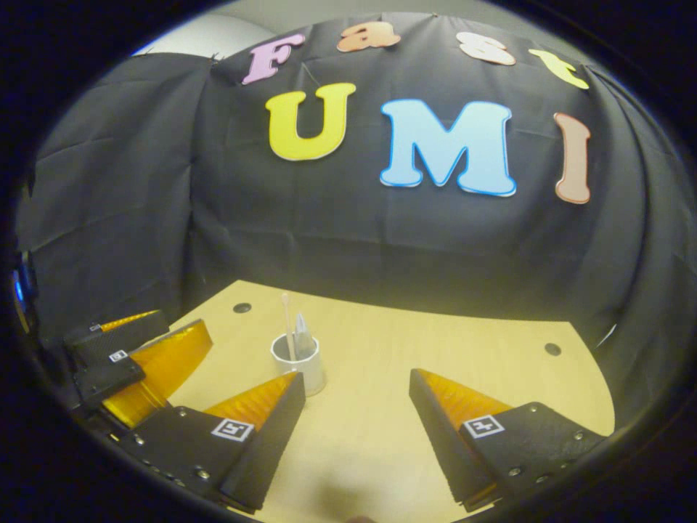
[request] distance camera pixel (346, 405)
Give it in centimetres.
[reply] roughly 32.0 cm
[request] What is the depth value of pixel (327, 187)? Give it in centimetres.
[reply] roughly 64.1 cm
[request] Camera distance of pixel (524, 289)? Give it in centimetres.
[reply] roughly 51.7 cm
